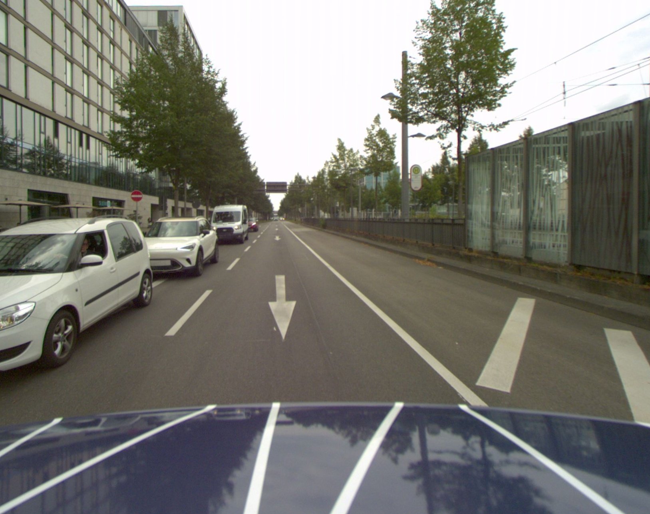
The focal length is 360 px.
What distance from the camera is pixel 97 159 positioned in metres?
34.8

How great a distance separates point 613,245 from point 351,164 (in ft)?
83.1

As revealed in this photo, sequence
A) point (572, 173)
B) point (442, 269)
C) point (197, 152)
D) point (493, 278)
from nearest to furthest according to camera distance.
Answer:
1. point (572, 173)
2. point (493, 278)
3. point (442, 269)
4. point (197, 152)

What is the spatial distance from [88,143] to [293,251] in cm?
3286

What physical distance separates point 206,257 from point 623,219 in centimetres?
910

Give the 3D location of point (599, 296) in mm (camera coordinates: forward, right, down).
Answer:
(6488, 4275, 579)

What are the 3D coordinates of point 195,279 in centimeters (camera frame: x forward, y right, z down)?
(931, -344, 61)

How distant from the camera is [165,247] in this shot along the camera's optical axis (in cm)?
896

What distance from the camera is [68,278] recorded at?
399cm

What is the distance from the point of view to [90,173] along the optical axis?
3348cm

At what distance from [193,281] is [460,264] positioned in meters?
7.40

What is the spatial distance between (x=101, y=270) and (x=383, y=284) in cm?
615

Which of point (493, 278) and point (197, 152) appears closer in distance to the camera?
point (493, 278)

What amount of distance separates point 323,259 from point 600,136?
29.2 ft

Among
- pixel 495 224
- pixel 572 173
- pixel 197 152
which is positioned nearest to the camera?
pixel 572 173

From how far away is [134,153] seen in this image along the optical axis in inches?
781

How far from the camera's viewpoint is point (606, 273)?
6.63 metres

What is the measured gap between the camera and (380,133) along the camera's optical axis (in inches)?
798

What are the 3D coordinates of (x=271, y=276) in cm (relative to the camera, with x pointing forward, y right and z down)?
(1006, -152, 54)

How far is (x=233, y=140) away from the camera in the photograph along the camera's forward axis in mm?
19592

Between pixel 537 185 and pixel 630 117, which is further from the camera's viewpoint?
pixel 537 185

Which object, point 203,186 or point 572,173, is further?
point 203,186

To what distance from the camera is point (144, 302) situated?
6.24m
